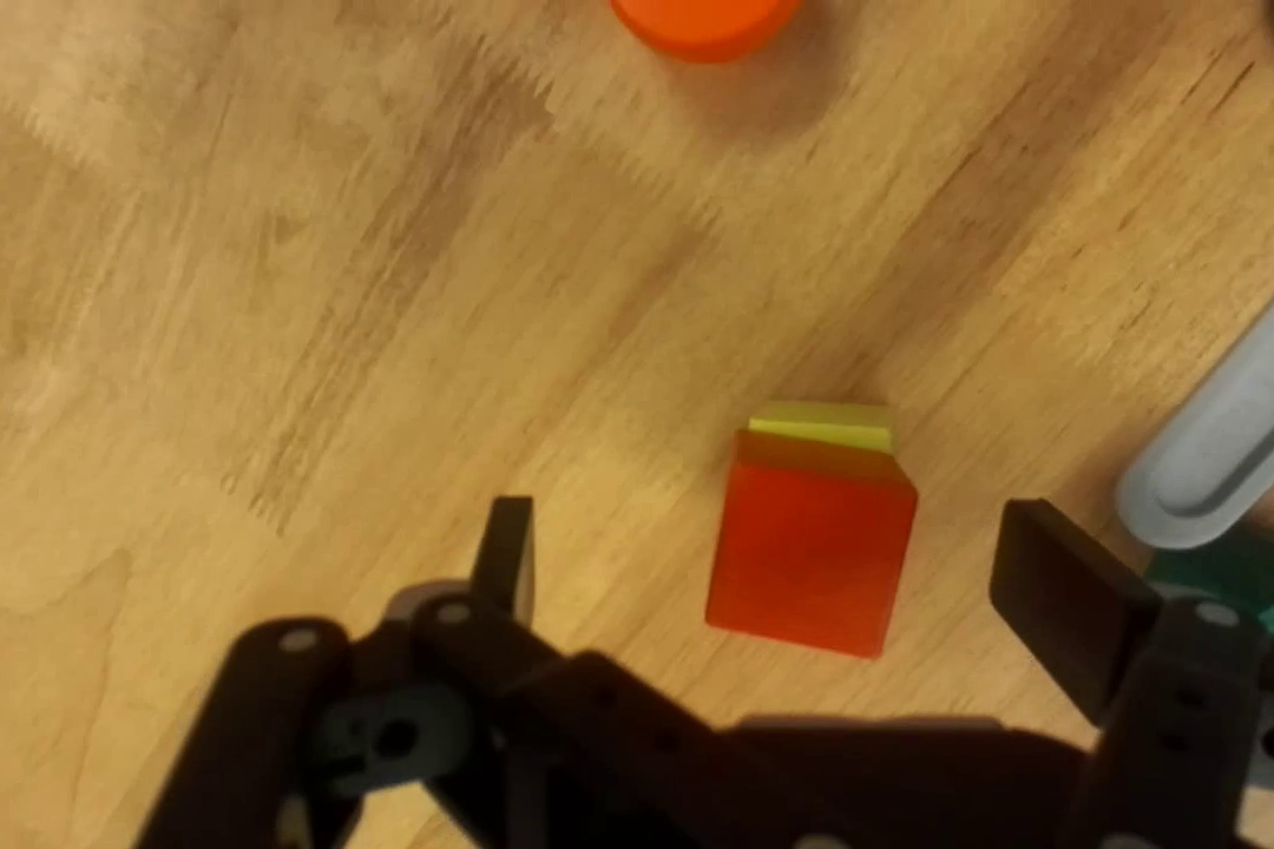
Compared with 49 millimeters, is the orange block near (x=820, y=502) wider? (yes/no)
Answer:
no
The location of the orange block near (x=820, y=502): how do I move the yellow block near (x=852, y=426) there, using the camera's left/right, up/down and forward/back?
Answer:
left 12 millimeters, then down 14 millimeters, then back 21 millimeters
